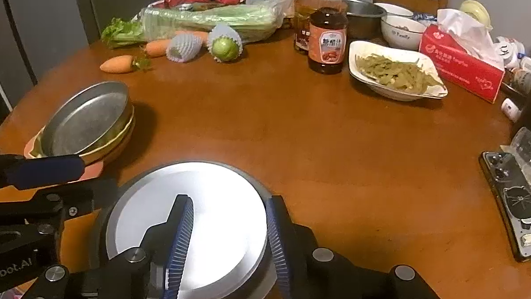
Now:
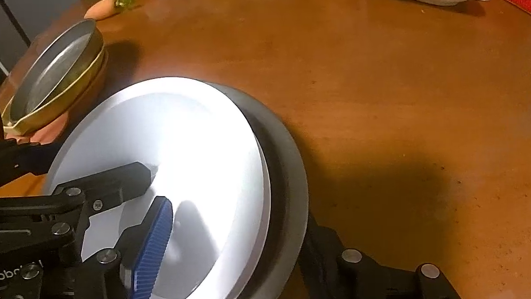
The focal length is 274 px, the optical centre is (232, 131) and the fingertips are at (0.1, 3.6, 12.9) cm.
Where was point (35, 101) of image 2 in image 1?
[63, 141]
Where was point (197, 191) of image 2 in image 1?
[214, 233]
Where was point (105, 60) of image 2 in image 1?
[133, 124]
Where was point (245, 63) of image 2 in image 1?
[245, 142]
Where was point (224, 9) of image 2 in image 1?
[229, 90]
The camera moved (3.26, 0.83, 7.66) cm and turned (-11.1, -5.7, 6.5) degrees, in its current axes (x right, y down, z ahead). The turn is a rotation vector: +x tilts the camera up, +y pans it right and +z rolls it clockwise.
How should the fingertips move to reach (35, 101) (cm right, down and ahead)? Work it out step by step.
Same point in image 1: (63, 141)
Lens distortion: too large to triangulate
Estimated depth ~ 25.0 cm
Right of the camera ~ -22.2 cm
Down from the camera ~ -3.4 cm
From the fingertips = (right, down, depth) - fingertips = (-22.2, -3.4, 25.0) - (0.1, 3.6, 12.9) = (-22.3, -7.0, 12.1) cm
Would closing now pinch that exact spot? no
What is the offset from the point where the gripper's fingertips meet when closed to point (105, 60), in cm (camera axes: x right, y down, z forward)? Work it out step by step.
Same point in image 1: (133, 124)
Lens distortion: too large to triangulate
Estimated depth ~ 23.2 cm
Right of the camera ~ -11.9 cm
Down from the camera ~ -6.6 cm
From the fingertips = (right, down, depth) - fingertips = (-11.9, -6.6, 23.2) - (0.1, 3.6, 12.9) = (-12.0, -10.2, 10.3) cm
Would closing now pinch that exact spot? no
